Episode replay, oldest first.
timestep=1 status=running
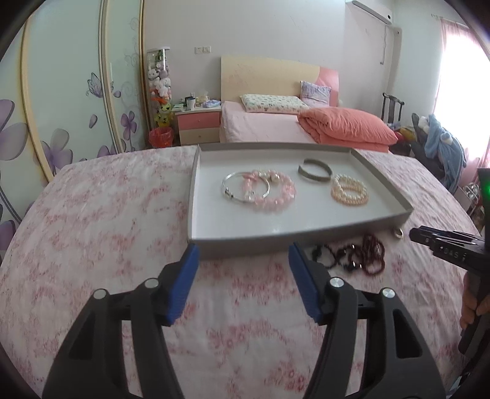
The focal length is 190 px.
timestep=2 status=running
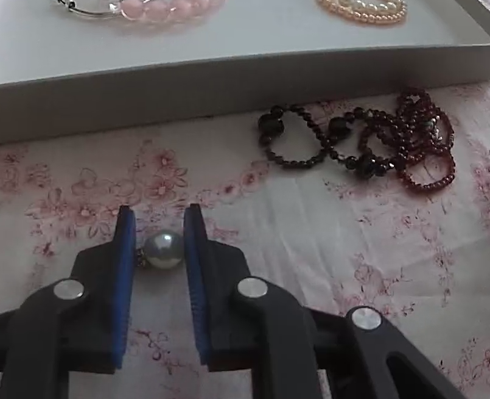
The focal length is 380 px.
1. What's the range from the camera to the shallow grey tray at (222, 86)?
14 centimeters
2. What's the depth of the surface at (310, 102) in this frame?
17 centimeters
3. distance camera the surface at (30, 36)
16 centimeters
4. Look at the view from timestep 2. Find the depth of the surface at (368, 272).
14 centimeters
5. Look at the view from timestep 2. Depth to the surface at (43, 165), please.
13 centimeters
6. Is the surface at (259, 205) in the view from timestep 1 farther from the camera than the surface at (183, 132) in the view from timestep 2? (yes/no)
yes
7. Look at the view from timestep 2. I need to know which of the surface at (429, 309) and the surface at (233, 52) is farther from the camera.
the surface at (233, 52)
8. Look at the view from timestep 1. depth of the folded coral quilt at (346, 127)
103 centimeters
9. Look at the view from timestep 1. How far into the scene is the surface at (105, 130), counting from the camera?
103 centimeters
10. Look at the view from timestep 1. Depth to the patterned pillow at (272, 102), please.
164 centimeters
